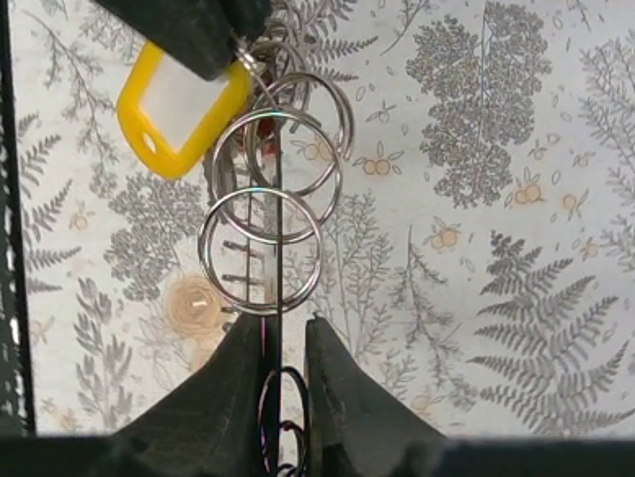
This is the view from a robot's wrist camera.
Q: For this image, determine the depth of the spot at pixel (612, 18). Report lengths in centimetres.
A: 41.4cm
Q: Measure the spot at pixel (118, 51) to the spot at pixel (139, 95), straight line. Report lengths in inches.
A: 11.8in
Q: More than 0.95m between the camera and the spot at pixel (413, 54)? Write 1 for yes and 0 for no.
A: 0
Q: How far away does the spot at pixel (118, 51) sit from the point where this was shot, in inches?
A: 15.8in
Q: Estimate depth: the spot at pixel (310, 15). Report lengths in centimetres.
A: 40.5cm
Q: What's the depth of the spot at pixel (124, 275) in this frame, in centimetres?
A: 40.0cm
